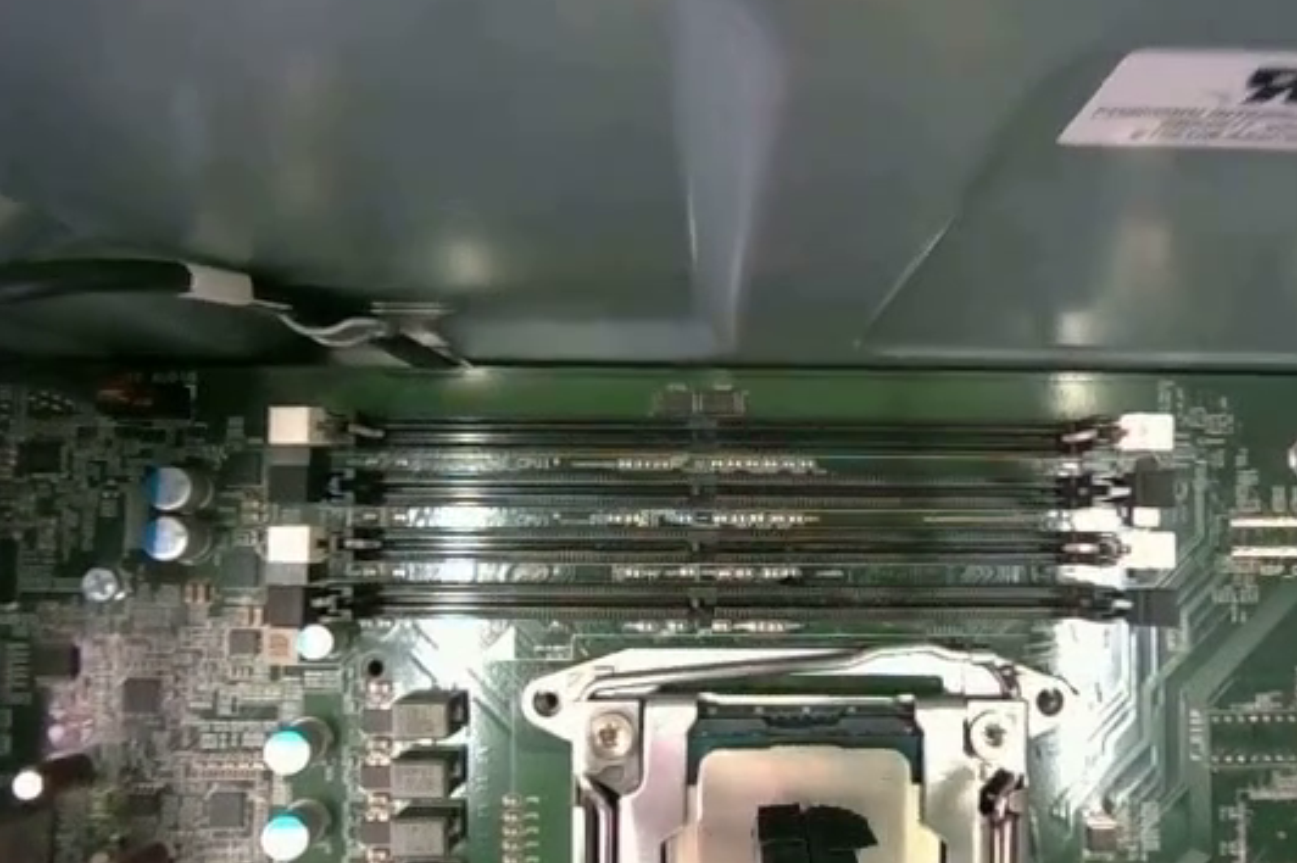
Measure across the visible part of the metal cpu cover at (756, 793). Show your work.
True span ≈ 8.2 cm
Endpoints: (576, 793), (1025, 793)
Span in pixels = 1025 - 576 = 449 px
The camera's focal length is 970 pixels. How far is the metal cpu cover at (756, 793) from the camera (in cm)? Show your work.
Distance = focal length · true span / span in pixels = 970 · 8.2 / 449 = 17.7 cm
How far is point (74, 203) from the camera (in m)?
0.110
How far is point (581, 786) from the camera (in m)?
0.175
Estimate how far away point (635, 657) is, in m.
0.180
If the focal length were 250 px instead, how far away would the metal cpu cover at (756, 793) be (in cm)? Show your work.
Distance = focal length · true span / span in pixels = 250 · 8.2 / 449 = 4.6 cm
